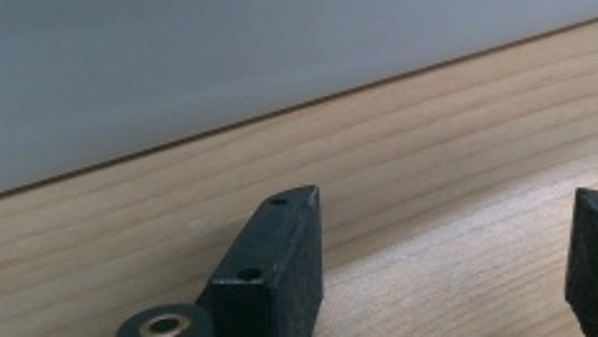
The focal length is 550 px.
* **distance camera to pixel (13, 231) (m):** 0.118
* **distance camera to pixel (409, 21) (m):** 0.119
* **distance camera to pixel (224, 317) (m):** 0.072
